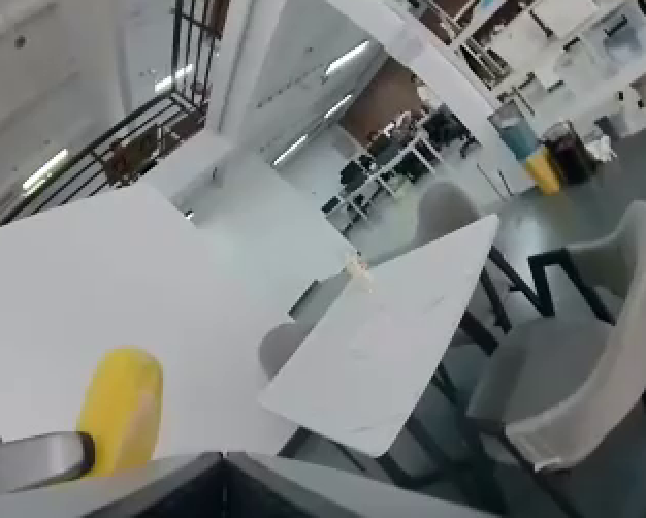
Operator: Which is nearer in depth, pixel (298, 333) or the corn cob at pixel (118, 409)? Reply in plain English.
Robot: I'd say the corn cob at pixel (118, 409).
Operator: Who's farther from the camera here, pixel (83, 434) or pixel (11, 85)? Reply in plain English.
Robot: I think pixel (11, 85).
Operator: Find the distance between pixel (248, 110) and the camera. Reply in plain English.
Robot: I'd estimate 3.67 m.
